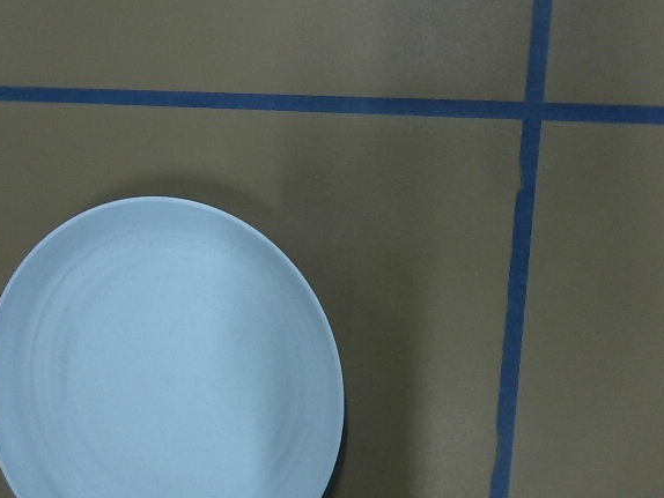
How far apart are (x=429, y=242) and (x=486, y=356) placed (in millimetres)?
73

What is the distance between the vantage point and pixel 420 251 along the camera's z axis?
31.7cm

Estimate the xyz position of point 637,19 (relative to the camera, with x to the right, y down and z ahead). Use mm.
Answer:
(169, -127, 296)

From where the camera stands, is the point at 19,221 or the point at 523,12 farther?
the point at 19,221

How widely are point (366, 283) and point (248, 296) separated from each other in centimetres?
7.2

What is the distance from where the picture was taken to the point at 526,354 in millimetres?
308

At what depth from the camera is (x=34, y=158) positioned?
35.6 centimetres

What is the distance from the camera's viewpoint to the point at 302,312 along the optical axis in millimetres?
307

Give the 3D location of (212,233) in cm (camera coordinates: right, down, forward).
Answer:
(-7.2, -0.9, 31.9)

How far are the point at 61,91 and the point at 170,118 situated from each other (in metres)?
0.08

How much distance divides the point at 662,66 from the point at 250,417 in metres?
0.31

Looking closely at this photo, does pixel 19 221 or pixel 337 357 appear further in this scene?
pixel 19 221

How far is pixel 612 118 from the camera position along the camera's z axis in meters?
0.30

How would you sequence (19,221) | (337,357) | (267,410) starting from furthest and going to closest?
(19,221), (267,410), (337,357)

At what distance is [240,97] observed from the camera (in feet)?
1.09

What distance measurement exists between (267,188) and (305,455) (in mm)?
162

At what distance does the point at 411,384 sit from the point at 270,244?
0.385 feet

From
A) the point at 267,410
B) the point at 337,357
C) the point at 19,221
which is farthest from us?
the point at 19,221

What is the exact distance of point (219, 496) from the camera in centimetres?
33.1

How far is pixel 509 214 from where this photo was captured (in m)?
0.31

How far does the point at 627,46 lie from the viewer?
0.975 feet

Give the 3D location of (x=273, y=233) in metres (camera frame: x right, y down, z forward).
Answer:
(-0.036, -0.009, 0.332)

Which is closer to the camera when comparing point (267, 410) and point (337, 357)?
point (337, 357)
